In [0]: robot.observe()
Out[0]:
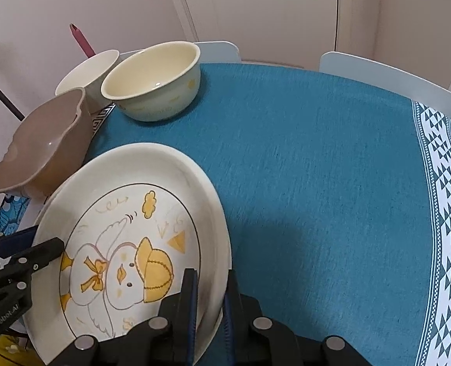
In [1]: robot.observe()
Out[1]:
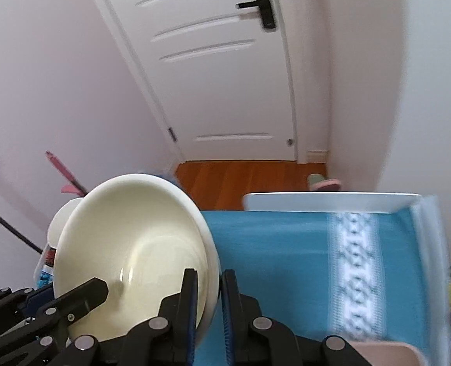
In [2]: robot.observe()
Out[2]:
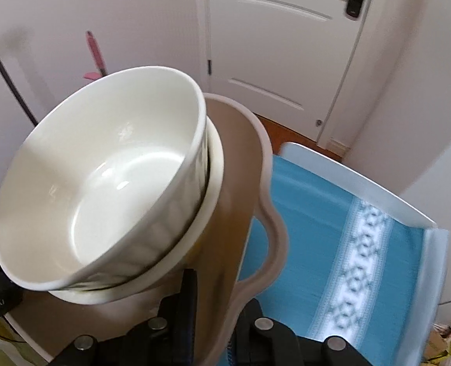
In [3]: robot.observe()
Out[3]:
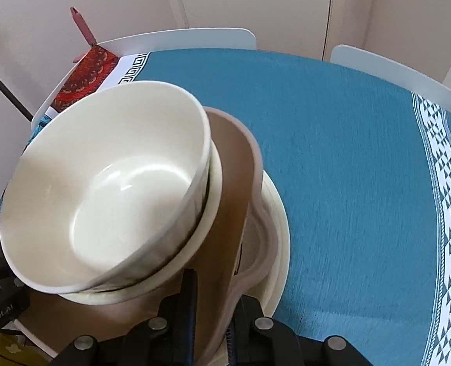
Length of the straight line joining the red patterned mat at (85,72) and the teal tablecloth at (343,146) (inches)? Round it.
14 in
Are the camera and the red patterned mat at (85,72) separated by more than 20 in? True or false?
false
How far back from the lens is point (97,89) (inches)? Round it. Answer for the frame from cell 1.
36 in
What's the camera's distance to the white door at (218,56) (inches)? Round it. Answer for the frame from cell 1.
40 in
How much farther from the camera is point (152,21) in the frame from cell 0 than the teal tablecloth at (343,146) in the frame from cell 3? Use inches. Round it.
26 in
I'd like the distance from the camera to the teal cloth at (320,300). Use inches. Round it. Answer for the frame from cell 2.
9 in
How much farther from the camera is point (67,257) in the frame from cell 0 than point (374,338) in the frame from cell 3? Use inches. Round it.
1 in
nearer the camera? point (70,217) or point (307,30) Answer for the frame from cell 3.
point (70,217)
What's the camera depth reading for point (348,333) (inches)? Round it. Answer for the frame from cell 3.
5 in
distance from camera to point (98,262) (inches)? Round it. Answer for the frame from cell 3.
5 in
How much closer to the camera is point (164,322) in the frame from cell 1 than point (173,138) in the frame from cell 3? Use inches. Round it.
3 in
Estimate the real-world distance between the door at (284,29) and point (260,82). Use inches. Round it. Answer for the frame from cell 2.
15 in
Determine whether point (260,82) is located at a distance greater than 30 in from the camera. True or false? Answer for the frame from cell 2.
true
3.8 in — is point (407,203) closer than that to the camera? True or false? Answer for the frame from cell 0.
false
